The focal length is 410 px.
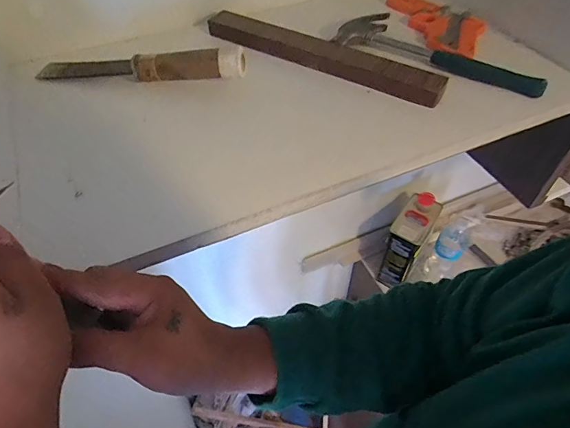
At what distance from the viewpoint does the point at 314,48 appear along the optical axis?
491 millimetres

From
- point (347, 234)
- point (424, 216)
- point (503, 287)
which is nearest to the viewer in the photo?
point (503, 287)

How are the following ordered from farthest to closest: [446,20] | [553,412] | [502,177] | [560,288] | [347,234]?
[347,234] → [502,177] → [446,20] → [560,288] → [553,412]

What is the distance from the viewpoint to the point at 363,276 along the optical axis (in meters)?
1.30

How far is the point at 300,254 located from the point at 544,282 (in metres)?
0.95

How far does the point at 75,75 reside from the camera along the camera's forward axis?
19.18 inches

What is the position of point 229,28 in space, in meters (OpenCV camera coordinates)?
(-0.071, -0.238, 0.528)

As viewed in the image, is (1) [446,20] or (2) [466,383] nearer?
(2) [466,383]

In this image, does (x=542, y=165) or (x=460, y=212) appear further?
(x=460, y=212)

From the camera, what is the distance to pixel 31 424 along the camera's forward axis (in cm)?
20.5

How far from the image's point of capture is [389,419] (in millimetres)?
325

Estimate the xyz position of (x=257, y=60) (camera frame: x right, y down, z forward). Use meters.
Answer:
(-0.034, -0.187, 0.500)

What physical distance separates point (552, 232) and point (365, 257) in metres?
0.57

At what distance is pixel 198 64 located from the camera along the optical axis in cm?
45.0

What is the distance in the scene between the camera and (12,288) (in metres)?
0.23

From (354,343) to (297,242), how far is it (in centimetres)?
84.1

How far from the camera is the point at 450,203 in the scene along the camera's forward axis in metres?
1.26

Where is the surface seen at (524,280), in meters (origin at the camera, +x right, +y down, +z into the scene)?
(0.160, 0.045, 0.273)

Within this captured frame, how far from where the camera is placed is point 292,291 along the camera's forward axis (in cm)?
124.9

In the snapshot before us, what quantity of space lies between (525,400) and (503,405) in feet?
0.04

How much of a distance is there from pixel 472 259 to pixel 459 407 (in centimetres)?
106.6

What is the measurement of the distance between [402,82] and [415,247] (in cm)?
65.0

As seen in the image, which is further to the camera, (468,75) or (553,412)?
(468,75)
